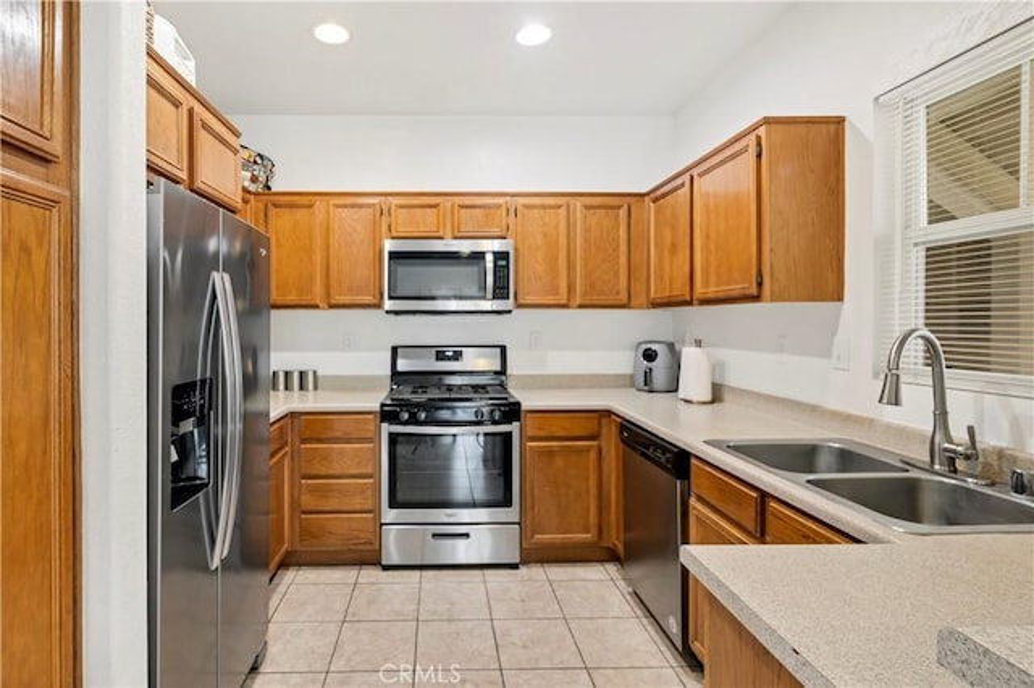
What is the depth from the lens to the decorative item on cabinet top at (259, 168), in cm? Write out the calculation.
Edge pixels: (247, 146), (247, 192)
Actual size parallel to the image plane ≈ 27.5 cm
Apparent size = 192 - 146 = 46 px
Focal length ≈ 590 px
Distance from the camera = focal length × actual size / apparent size = 590 × 27.5 / 46 = 352.7 cm
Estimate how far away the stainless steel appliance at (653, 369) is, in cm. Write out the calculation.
Edge pixels: (655, 340), (655, 392)
Actual size parallel to the image plane ≈ 32.6 cm
Apparent size = 392 - 340 = 52 px
Distance from the camera = focal length × actual size / apparent size = 590 × 32.6 / 52 = 369.9 cm
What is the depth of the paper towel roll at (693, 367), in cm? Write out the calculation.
Edge pixels: (696, 338), (696, 404)
Actual size parallel to the image plane ≈ 36.0 cm
Apparent size = 404 - 338 = 66 px
Distance from the camera = focal length × actual size / apparent size = 590 × 36.0 / 66 = 321.8 cm
